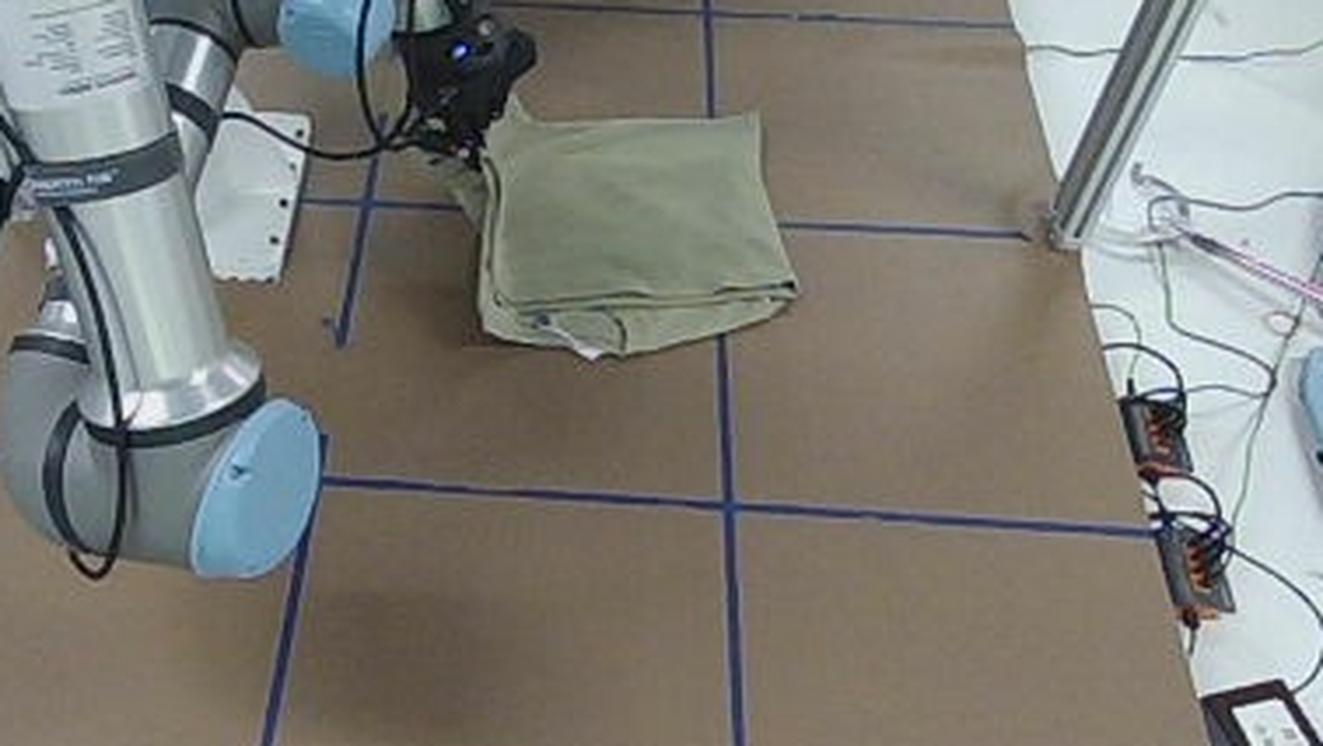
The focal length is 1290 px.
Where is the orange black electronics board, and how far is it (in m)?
(1156, 422), 1.373 m
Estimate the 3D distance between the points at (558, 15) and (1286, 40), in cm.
106.1
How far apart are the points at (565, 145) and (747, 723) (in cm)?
76.3
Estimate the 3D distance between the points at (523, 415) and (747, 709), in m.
0.380
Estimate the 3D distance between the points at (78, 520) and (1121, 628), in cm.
89.8
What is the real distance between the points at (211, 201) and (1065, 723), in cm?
101.3
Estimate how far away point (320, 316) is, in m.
1.371
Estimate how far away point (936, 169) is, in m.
1.516
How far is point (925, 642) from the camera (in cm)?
115.2
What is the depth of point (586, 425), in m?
1.295
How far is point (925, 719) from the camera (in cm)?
110.9
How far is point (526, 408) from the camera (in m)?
1.306
